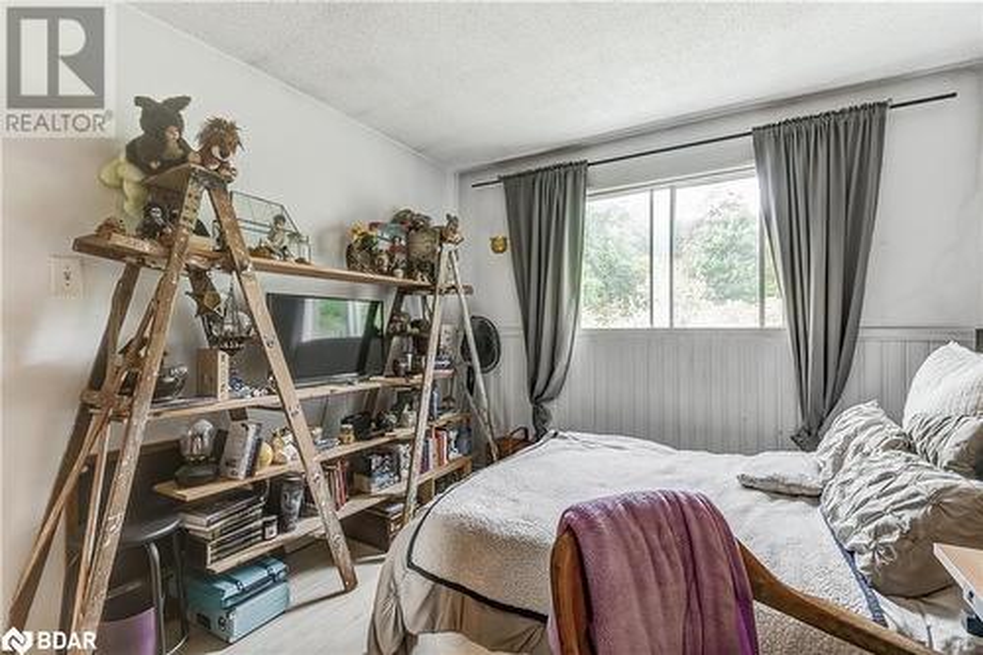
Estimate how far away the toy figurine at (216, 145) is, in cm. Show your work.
Opposite edges: (225, 118), (225, 180)
Real size ≈ 23.9 cm
Size in pixels = 180 - 118 = 62 px
Focal length ≈ 470 px
Depth = focal length × real size / size in pixels = 470 × 23.9 / 62 = 181.2 cm
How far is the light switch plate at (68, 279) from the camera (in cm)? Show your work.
Opposite edges: (66, 256), (66, 297)
Real size ≈ 15.5 cm
Size in pixels = 297 - 256 = 41 px
Depth = focal length × real size / size in pixels = 470 × 15.5 / 41 = 177.7 cm
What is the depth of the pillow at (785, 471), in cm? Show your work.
Opposite edges: (736, 476), (822, 481)
Real size ≈ 32.9 cm
Size in pixels = √((822 - 736)² + (481 - 476)²) = 86 px
Depth = focal length × real size / size in pixels = 470 × 32.9 / 86 = 179.8 cm
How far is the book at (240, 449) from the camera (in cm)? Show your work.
Opposite edges: (247, 420), (233, 479)
Real size ≈ 24.4 cm
Size in pixels = √((247 - 233)² + (479 - 420)²) = 61 px
Depth = focal length × real size / size in pixels = 470 × 24.4 / 61 = 188.0 cm
